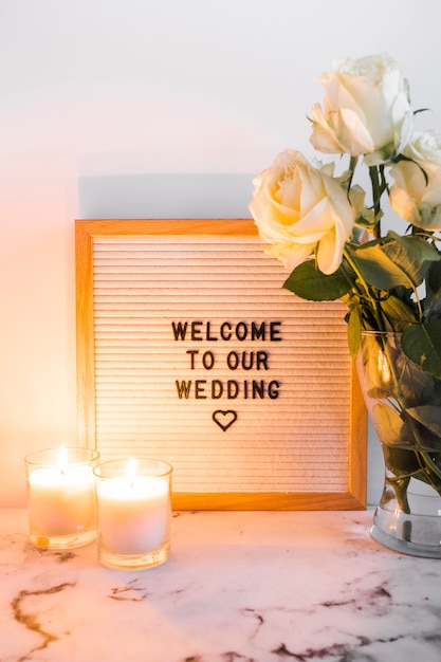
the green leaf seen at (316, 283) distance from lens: 85 centimeters
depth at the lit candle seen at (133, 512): 85 centimeters
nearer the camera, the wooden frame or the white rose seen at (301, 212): the white rose
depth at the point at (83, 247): 96 centimeters
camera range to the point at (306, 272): 86 centimeters
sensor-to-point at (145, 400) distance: 98 centimeters
